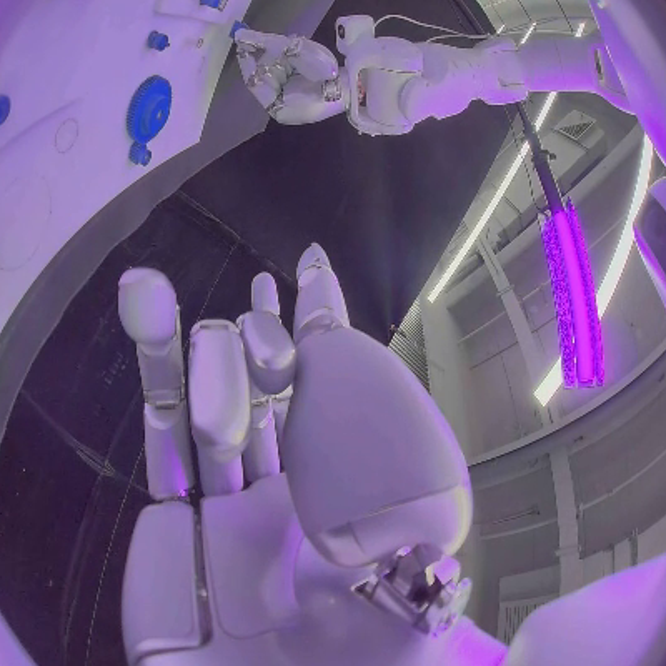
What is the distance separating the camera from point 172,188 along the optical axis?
288mm

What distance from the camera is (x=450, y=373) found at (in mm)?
2299

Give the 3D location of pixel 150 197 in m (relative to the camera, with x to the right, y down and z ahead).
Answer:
(-0.260, -0.160, 0.236)

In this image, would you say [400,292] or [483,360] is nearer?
[400,292]

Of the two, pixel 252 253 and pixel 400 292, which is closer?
pixel 252 253

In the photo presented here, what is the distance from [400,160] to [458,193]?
41.9 centimetres

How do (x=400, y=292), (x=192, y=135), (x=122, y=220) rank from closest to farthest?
1. (x=122, y=220)
2. (x=192, y=135)
3. (x=400, y=292)

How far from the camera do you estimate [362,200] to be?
3.464 ft

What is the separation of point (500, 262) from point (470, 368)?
4.133 feet

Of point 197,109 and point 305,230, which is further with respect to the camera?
point 305,230

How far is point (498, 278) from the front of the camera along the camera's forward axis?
85.92 inches

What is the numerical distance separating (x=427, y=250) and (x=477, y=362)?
2.052 metres

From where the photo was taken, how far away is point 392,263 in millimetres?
1269

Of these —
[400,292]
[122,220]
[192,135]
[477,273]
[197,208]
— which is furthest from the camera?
[477,273]

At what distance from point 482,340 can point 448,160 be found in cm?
228.6

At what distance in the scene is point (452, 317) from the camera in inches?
118.04

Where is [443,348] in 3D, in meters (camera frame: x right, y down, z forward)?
(1.261, 0.141, 2.400)

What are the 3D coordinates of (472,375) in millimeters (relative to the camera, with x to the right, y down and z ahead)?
(1856, 445, 2674)

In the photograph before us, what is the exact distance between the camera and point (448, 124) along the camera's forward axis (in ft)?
2.973

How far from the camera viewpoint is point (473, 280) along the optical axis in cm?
281.5

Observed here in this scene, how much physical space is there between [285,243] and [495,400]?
8.854ft

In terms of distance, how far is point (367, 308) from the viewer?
4.578ft

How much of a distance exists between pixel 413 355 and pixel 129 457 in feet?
5.865
